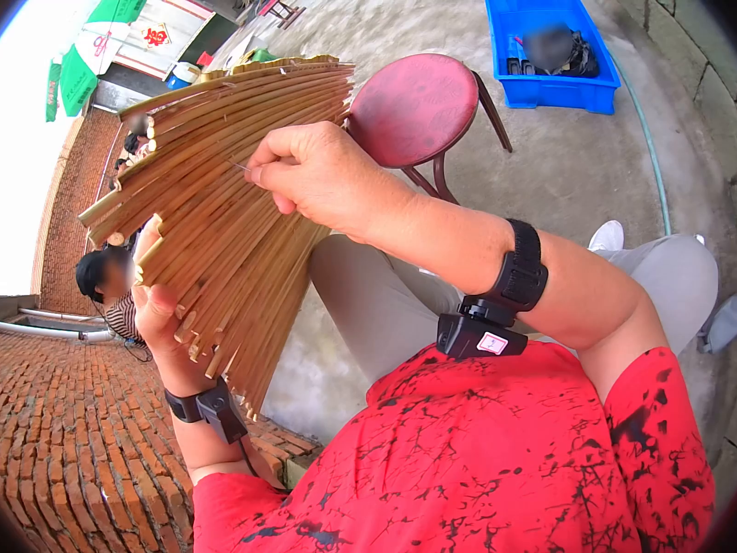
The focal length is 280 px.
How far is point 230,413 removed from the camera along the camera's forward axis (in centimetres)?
21.8

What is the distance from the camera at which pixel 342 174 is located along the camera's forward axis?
6.06 inches

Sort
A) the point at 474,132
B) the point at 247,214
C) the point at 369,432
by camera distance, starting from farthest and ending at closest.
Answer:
the point at 474,132 > the point at 247,214 > the point at 369,432

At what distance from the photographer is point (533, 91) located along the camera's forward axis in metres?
0.61

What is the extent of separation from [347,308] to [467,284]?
358 mm

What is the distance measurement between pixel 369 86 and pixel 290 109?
1.093 feet

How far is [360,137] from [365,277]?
0.27 meters

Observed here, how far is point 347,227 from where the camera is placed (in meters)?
0.17

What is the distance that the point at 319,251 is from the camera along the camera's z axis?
0.54 meters

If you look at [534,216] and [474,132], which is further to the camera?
[474,132]

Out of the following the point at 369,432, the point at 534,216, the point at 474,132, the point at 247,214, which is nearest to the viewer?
the point at 369,432

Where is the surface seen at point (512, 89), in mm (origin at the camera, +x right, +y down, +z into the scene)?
(452, -577, 654)

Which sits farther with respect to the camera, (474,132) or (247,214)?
(474,132)

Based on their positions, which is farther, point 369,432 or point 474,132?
point 474,132

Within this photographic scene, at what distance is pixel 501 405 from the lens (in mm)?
195

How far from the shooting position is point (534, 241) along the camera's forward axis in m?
0.17

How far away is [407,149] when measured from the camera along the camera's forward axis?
43.6cm

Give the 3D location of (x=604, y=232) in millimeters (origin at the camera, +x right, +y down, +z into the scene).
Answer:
(613, -110, 536)

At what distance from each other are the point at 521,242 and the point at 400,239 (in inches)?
3.16

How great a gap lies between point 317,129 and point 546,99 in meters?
0.88

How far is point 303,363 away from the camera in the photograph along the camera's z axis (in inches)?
44.52

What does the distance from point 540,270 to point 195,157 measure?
245 millimetres

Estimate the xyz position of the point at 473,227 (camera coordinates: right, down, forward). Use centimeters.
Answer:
(6.3, -2.9, 16.0)
